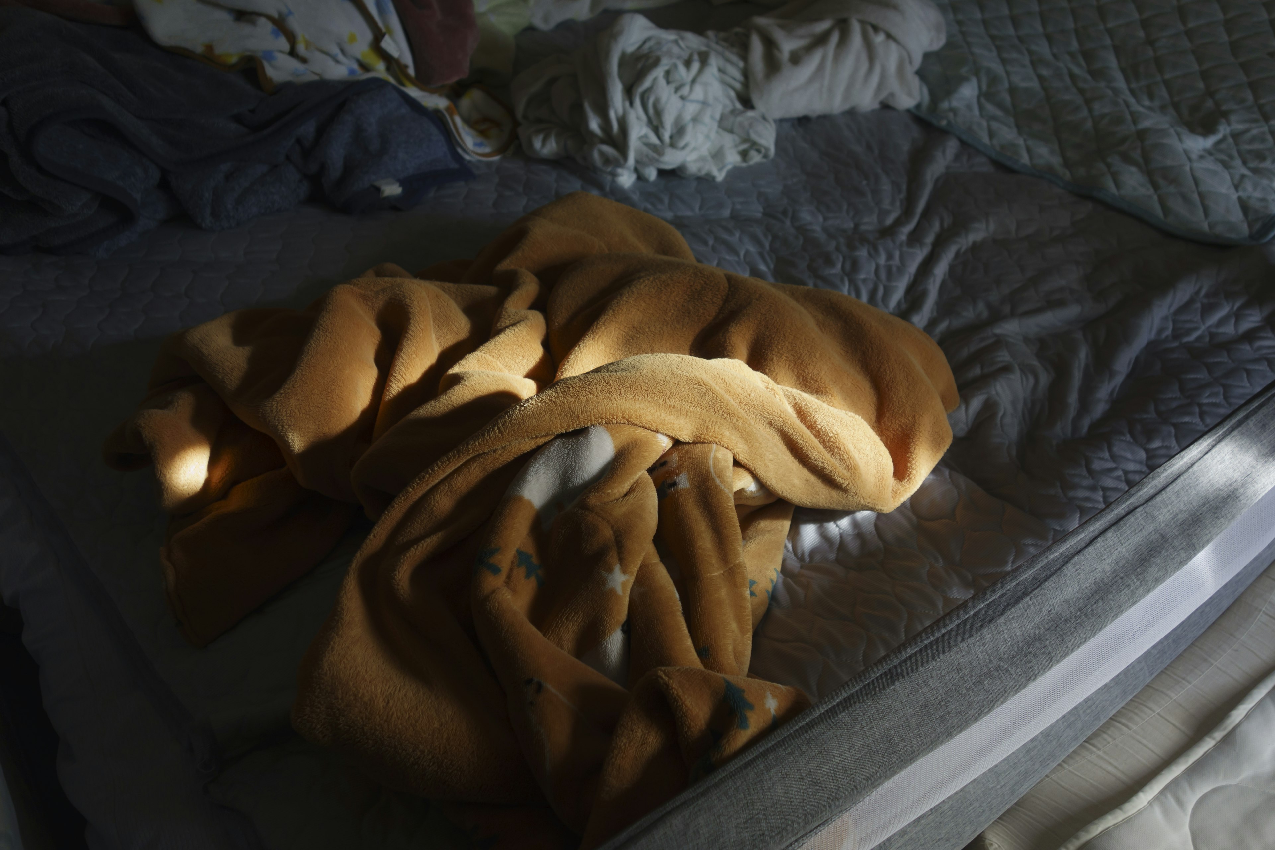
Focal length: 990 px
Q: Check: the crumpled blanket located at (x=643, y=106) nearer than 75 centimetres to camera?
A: no
